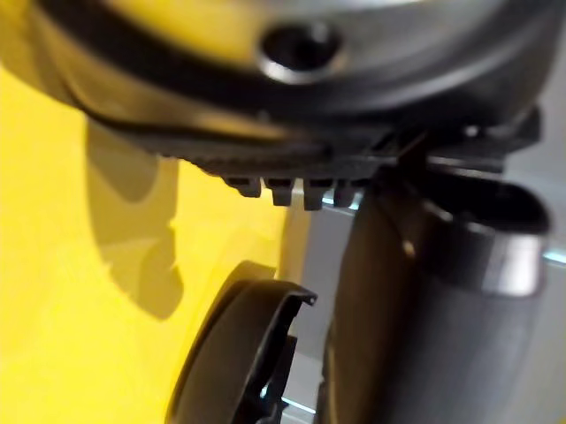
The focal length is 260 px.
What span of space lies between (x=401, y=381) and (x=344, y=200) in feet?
0.242

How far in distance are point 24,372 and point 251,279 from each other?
19.4cm

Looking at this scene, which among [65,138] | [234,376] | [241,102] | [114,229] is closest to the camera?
[241,102]

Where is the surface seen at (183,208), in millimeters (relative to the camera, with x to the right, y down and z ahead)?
(-53, -9, 126)

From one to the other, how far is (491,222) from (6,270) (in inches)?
4.10

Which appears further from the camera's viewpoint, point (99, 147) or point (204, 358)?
point (204, 358)

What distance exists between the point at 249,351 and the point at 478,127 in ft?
0.555

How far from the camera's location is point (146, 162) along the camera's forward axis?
96 millimetres

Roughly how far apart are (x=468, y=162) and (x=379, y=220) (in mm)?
20

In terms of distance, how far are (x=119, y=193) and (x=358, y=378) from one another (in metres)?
0.091

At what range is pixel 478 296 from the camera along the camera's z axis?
44 mm

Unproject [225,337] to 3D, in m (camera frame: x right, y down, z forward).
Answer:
(-0.047, 0.075, 0.179)

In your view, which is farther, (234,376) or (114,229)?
(234,376)

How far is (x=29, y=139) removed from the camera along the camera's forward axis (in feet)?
0.197

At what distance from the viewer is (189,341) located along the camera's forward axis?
0.170 metres

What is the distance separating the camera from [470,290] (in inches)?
1.71

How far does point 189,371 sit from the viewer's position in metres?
0.176

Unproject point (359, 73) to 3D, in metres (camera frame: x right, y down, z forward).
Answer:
(0.011, -0.025, 0.044)

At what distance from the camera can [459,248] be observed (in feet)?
0.141

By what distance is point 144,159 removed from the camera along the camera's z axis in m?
0.095

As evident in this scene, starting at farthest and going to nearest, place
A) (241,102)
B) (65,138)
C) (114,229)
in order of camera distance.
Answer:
1. (114,229)
2. (65,138)
3. (241,102)

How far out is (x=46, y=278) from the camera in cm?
7.3
